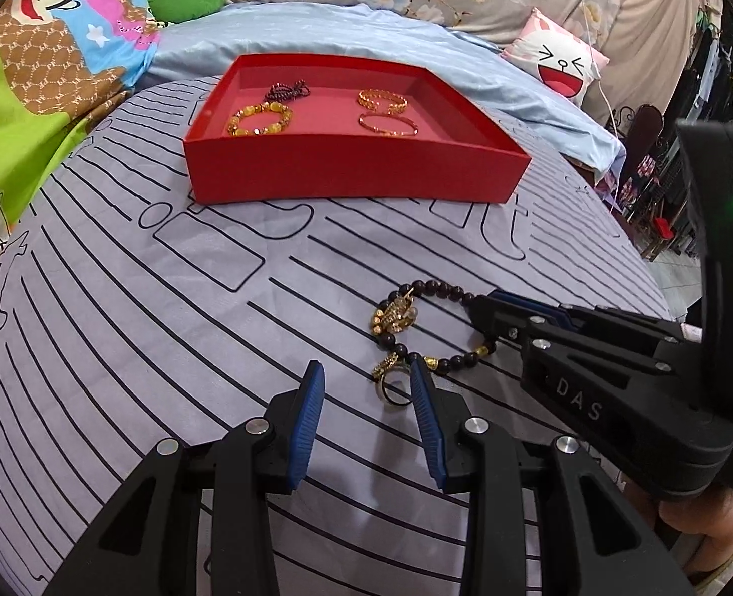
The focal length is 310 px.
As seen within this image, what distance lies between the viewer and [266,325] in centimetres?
14.1

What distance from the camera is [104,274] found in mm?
132

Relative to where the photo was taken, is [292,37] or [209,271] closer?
[209,271]

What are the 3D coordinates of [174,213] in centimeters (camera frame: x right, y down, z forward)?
(-12.4, -5.4, 16.6)

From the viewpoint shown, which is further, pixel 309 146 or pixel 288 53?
pixel 288 53

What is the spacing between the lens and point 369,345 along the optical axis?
146 mm

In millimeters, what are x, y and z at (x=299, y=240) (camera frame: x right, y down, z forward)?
(-39, -33, 172)

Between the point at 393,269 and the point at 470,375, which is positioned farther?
the point at 393,269

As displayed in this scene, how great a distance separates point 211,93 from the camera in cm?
17.3

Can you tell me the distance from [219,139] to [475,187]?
175 mm

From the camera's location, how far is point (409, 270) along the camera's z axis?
0.575ft

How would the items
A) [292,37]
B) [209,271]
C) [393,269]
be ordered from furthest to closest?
[292,37]
[393,269]
[209,271]

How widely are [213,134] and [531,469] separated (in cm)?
26.9

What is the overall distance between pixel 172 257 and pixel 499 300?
179 mm

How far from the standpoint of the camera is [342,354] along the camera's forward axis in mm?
141

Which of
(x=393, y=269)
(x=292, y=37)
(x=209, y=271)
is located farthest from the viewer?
(x=292, y=37)

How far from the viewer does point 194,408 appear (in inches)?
4.41

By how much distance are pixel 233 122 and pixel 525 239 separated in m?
0.266

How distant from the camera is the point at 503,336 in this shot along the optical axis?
13.8cm

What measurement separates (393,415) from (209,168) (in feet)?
0.534

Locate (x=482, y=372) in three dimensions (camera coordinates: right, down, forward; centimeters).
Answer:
(6.0, 3.9, 14.8)

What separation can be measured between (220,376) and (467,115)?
0.301m

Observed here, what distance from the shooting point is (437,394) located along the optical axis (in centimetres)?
9.3
